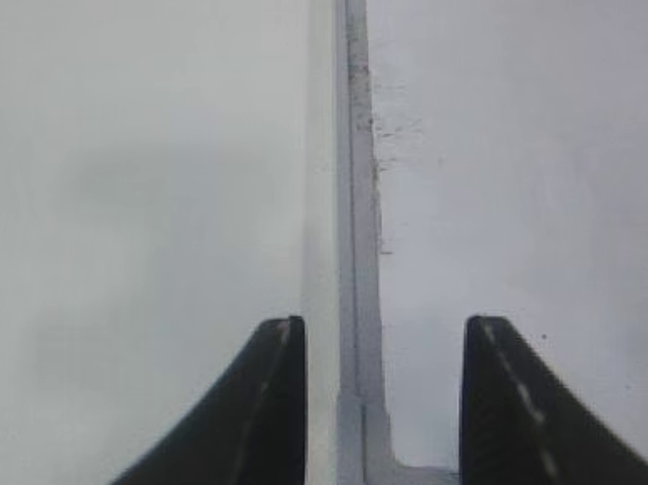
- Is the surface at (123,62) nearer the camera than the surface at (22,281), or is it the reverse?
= surface at (22,281)
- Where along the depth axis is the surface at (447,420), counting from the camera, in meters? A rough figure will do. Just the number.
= 0.32
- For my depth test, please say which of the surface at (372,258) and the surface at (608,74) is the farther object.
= surface at (608,74)
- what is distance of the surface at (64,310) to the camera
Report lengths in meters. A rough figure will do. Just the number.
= 0.35
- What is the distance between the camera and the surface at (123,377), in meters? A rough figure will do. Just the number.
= 0.33
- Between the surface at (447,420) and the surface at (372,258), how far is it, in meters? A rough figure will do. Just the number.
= 0.08
